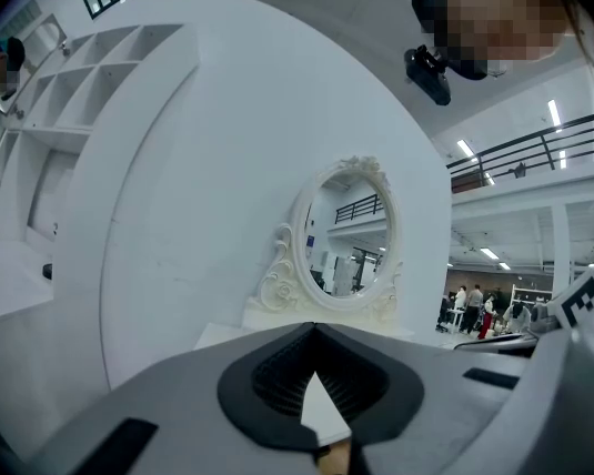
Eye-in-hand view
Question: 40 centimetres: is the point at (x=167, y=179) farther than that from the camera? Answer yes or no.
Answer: yes

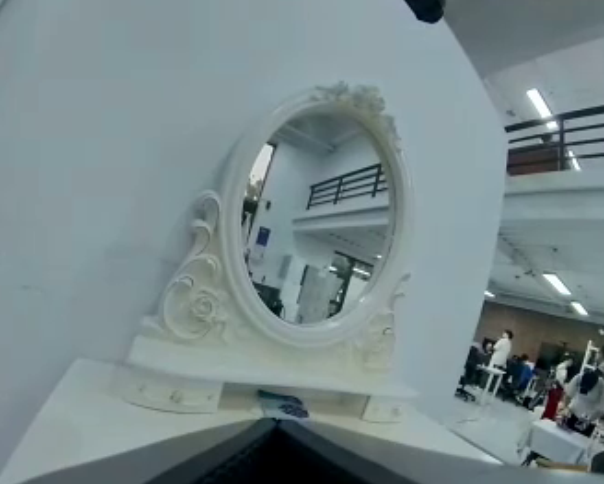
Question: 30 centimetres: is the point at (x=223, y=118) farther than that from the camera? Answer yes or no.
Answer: yes

